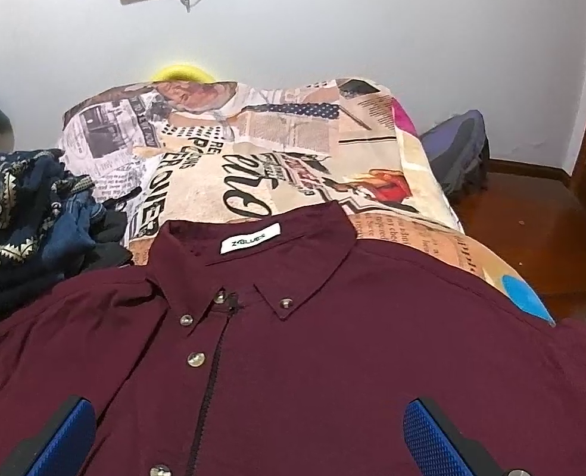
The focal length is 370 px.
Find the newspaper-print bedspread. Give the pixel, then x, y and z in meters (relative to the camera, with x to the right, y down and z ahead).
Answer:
(258, 167), at (-0.045, -0.097, 0.497)

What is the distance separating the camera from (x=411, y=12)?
1.25 metres

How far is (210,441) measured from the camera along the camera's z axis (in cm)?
18.4

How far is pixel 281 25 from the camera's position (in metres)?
1.26

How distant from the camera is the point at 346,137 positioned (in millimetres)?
710

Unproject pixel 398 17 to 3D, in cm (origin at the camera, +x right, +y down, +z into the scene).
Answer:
(44.7, -91.1, 126.3)

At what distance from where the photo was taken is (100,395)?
0.714 feet

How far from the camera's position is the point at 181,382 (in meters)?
0.23

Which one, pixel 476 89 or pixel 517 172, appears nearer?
pixel 476 89

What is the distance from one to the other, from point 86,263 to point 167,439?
0.741 ft

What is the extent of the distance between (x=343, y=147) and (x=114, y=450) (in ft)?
2.08

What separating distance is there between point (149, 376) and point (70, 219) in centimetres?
20.7

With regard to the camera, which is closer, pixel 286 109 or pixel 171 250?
pixel 171 250

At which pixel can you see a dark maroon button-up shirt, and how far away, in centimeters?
(318, 381), 20.9 centimeters

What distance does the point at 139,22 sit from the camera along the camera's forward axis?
116.9cm

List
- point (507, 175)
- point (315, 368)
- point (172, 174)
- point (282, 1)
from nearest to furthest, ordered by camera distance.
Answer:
1. point (315, 368)
2. point (172, 174)
3. point (282, 1)
4. point (507, 175)

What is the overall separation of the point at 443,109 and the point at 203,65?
3.449ft

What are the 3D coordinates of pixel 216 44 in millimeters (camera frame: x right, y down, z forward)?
(-271, -776, 1285)

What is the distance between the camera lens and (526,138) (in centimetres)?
162.1
